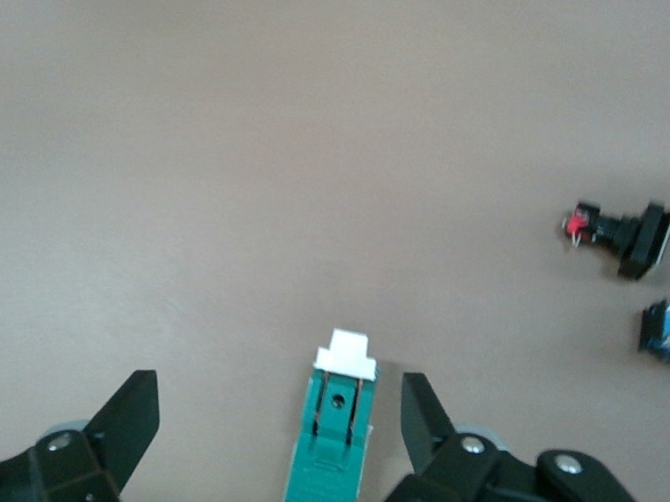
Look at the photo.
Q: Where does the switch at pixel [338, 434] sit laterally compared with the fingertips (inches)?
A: Something like 1.2 in to the right.
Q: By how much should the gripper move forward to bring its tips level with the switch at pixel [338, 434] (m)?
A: Something like 0.104 m.
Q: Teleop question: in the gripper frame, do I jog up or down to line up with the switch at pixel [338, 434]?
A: The gripper should go down.
